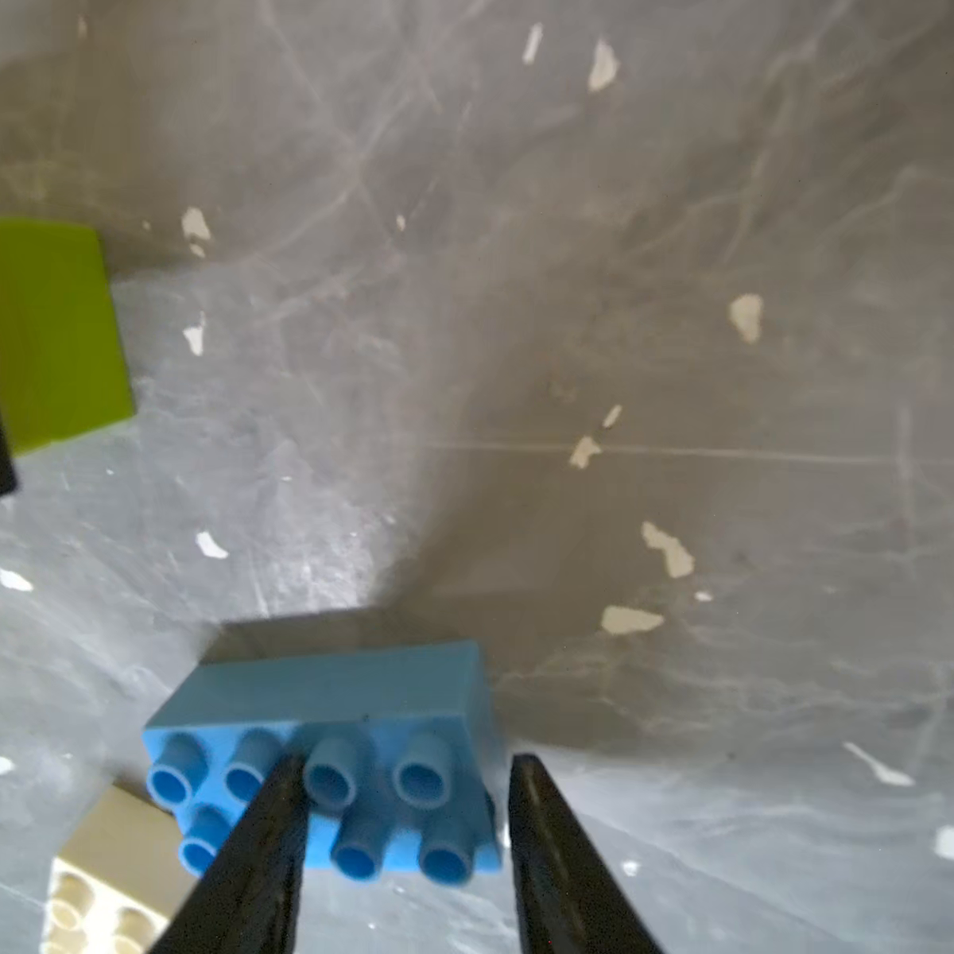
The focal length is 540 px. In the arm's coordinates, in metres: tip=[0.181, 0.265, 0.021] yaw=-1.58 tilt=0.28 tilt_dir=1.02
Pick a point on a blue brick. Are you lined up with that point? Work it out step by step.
Blue brick: pixel (328, 727)
Where the gripper would land: (402, 785)
Error right in the picture ≈ -0.012 m
Error up in the picture ≈ 0.012 m
Picture right, in the arm's axes = (cos(yaw), sin(yaw)) = (cos(-1.58), sin(-1.58)) = (-0.009, -1.000)
Picture up, in the arm's axes = (-sin(yaw), cos(yaw)) = (1.000, -0.009)
Move = error right * picture right + error up * picture up = -0.012 * (-0.009, -1.000) + 0.012 * (1.000, -0.009) = (0.012, 0.012) m
Target = tip + move = (0.181, 0.265) + (0.012, 0.012) = (0.193, 0.277) m
Length of the move = sqrt(0.012^2 + 0.012^2) = 0.017 m
Lined up (within 0.02 m)? 0.017 < 0.02, so yes
